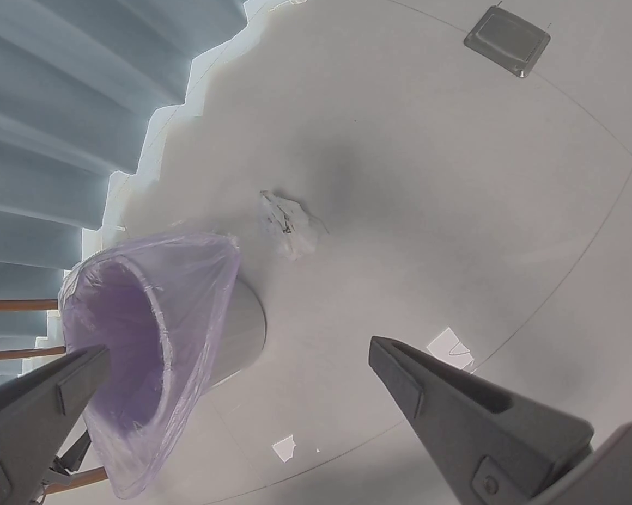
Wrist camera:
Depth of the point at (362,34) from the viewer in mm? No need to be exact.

443 millimetres

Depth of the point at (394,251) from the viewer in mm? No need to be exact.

415 millimetres

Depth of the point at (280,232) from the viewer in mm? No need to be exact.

401 millimetres

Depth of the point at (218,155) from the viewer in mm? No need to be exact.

537 millimetres

